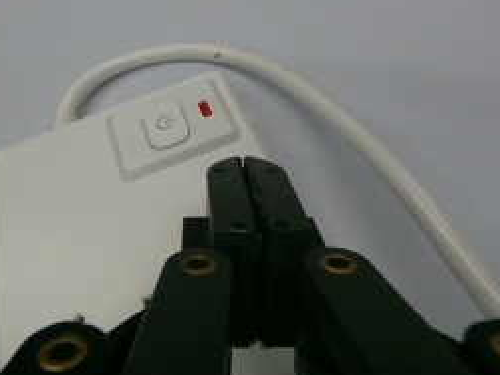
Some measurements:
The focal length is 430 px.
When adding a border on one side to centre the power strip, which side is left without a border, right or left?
Right.
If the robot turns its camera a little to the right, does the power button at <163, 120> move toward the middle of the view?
No.
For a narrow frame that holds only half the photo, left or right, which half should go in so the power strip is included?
Left.
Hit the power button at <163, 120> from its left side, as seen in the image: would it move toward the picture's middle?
Yes.
